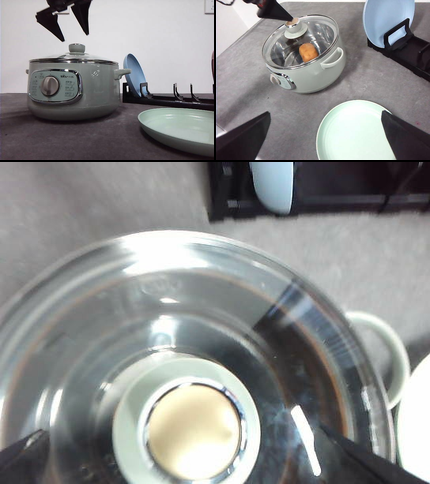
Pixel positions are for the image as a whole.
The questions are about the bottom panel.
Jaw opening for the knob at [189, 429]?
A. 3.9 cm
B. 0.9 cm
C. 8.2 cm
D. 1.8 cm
A
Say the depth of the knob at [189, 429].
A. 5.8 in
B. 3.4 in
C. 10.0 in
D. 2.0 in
A
